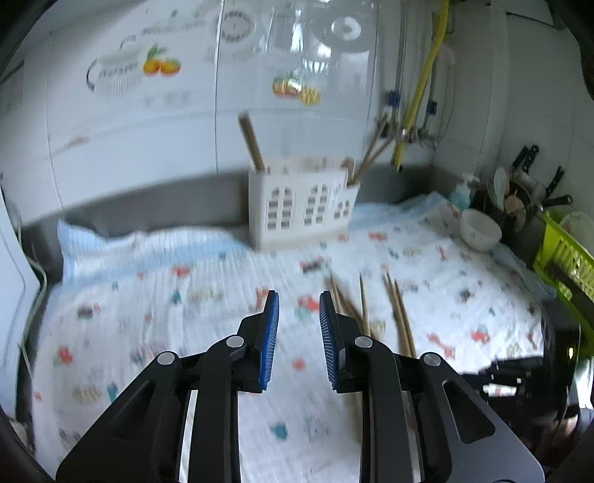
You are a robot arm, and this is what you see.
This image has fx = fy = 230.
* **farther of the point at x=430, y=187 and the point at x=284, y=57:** The point at x=430, y=187.
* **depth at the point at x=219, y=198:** 39.0 cm.
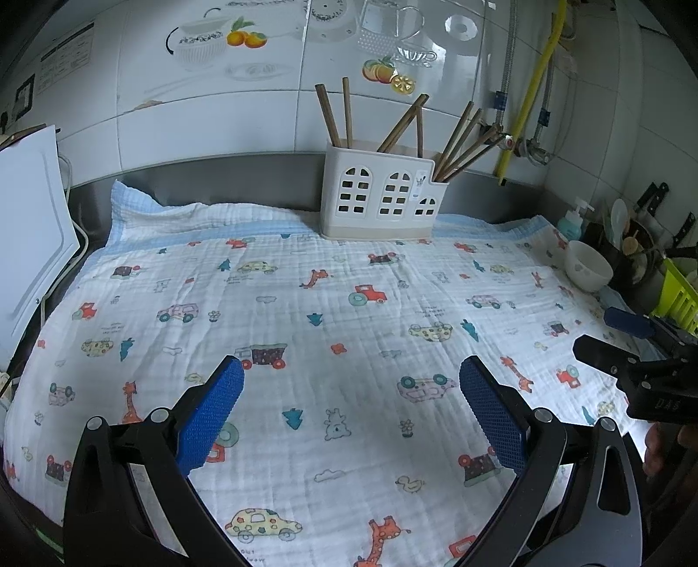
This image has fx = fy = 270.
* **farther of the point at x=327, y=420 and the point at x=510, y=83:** The point at x=510, y=83.
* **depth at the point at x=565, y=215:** 47.0 cm.
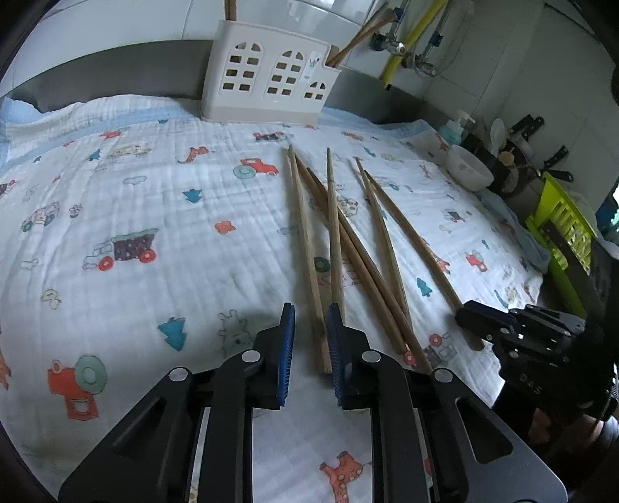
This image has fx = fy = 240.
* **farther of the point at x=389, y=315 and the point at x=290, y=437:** The point at x=389, y=315.
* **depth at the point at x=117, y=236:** 12.1 cm.
